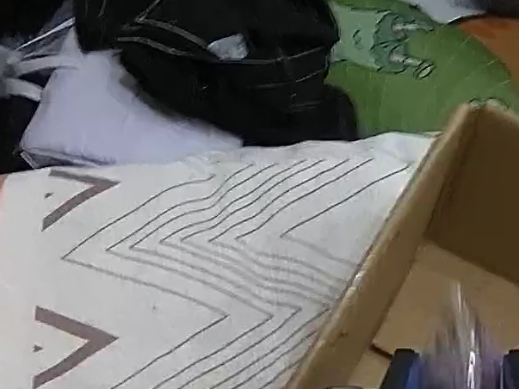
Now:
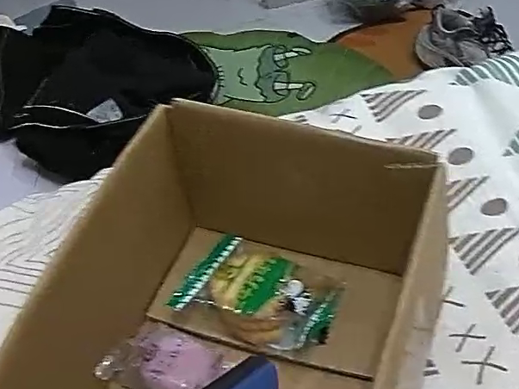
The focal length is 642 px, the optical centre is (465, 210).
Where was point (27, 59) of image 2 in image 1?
out of view
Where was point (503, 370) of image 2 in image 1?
out of view
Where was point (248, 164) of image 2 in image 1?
out of view
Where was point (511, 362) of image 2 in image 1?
out of view
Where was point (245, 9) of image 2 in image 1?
out of view
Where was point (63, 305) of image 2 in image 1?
[336, 348]
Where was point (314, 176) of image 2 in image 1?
out of view
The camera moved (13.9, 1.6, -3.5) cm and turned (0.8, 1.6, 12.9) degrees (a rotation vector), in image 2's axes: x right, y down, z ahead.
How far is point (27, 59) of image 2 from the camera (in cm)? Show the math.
Match in image 1: out of view, so can't triangulate
Estimated depth ≈ 82.5 cm
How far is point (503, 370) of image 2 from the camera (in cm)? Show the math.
Match in image 1: out of view, so can't triangulate
Estimated depth ≈ 32.9 cm
